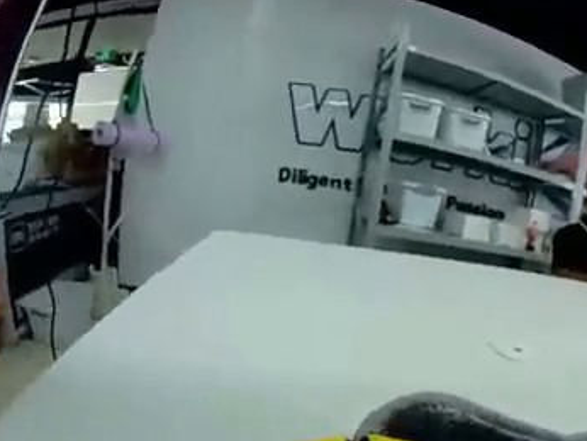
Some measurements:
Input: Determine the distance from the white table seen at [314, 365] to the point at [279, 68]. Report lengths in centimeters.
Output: 251.5
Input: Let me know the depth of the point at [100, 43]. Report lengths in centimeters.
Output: 287.6
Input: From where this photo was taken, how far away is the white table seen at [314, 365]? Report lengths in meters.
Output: 0.300
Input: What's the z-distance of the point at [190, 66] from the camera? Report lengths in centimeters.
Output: 234.7
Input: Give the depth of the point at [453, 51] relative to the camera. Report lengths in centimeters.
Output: 249.8
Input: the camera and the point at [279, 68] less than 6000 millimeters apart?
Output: yes
